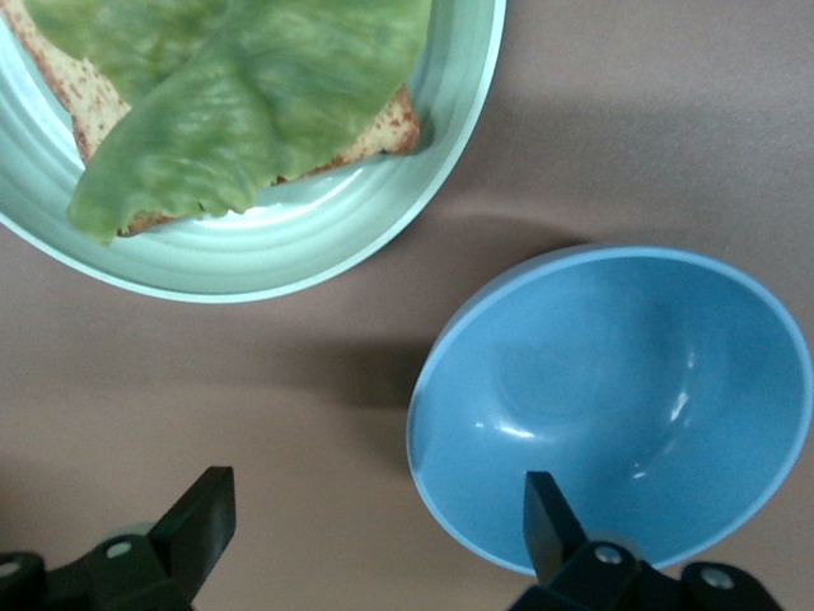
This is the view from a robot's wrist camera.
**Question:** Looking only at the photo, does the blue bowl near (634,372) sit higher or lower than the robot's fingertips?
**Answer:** The blue bowl near (634,372) is higher in the photo.

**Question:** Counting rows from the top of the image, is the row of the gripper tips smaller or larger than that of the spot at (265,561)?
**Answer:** The row number is smaller for the gripper tips.

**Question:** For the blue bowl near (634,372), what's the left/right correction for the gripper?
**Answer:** 10 centimeters to the right to line up with the blue bowl.

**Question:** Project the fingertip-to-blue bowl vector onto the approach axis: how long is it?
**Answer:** The blue bowl is 5 centimeters ahead.

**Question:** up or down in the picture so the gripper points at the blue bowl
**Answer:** Up, in the image.

